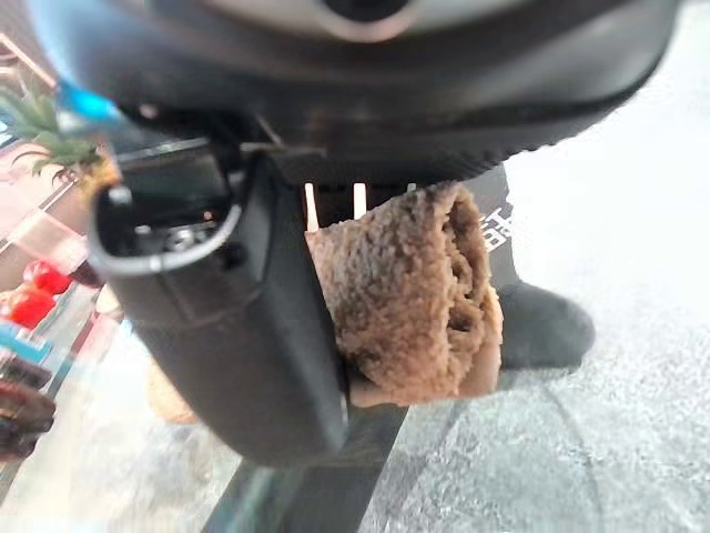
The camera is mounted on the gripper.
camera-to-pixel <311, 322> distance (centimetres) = 7.0
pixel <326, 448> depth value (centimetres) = 8.7
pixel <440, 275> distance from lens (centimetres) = 7.7
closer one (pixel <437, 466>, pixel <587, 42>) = pixel <587, 42>
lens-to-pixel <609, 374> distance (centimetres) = 37.4
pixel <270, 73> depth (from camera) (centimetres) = 4.5
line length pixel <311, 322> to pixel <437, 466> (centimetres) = 41.8
